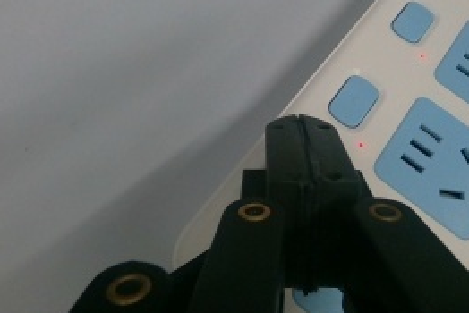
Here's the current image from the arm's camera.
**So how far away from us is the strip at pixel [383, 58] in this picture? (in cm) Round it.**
Roughly 13 cm from the viewpoint.

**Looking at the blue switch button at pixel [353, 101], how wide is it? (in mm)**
Maybe 12 mm.

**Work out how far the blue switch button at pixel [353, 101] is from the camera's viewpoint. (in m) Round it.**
Roughly 0.12 m.

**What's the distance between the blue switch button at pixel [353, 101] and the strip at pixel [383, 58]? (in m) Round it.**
I get 0.02 m.

